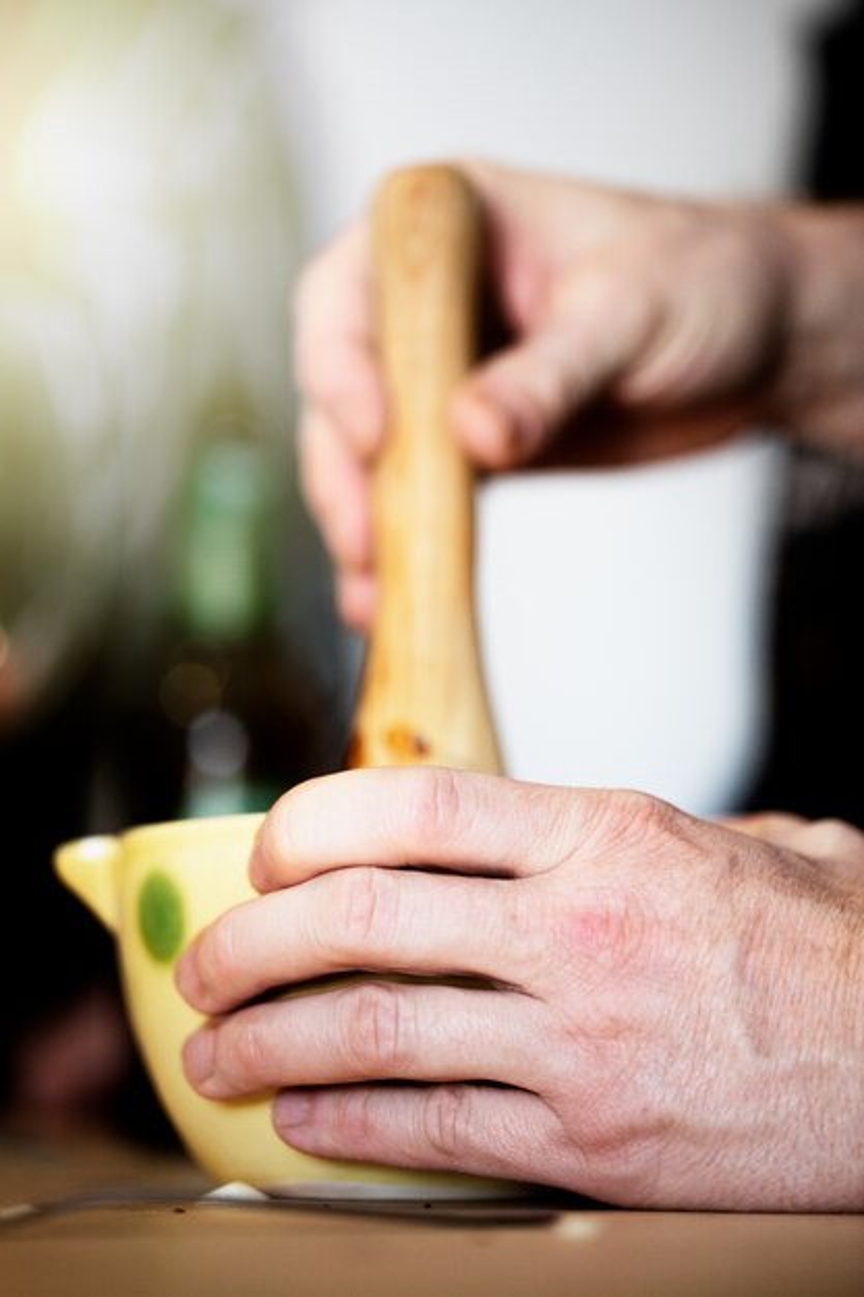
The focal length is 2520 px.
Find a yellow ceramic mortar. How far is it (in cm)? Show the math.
Location: (148, 952)
Edge pixels: (110, 840), (326, 1192)
Size in pixels = sqrt((326 - 110)^2 + (1192 - 840)^2) = 413 px
True size ≈ 9.4 cm
Depth = focal length * true size / size in pixels = 2520 * 9.4 / 413 = 57.4 cm
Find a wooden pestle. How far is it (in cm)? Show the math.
Location: (423, 485)
Edge pixels: (423, 763), (432, 166)
Size in pixels = sqrt((432 - 423)^2 + (763 - 166)^2) = 597 px
True size ≈ 15.5 cm
Depth = focal length * true size / size in pixels = 2520 * 15.5 / 597 = 65.4 cm
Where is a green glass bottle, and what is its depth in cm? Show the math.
Location: (233, 637)
Edge pixels: (224, 429), (237, 811)
Size in pixels = sqrt((237 - 224)^2 + (811 - 429)^2) = 382 px
True size ≈ 14.3 cm
Depth = focal length * true size / size in pixels = 2520 * 14.3 / 382 = 94.3 cm
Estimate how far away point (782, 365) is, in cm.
90.4
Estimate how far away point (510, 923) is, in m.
0.55
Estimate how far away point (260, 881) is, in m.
0.55
